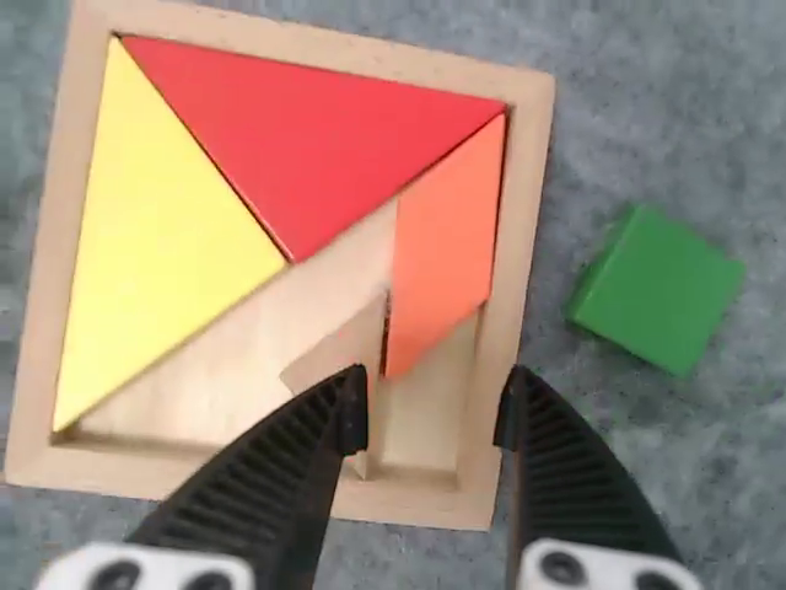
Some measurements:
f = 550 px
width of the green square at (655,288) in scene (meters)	0.038
